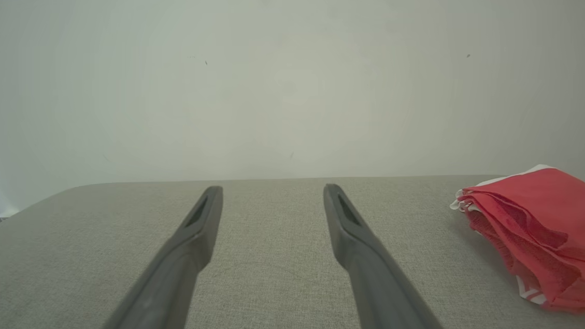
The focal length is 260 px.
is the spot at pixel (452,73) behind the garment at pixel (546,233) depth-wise Yep
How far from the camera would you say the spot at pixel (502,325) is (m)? 0.201 meters
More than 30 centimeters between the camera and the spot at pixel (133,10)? Yep
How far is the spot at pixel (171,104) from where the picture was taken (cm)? 67.8 centimeters
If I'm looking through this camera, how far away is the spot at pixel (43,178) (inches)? 33.6 inches
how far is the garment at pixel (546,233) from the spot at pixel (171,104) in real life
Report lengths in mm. 748 millimeters
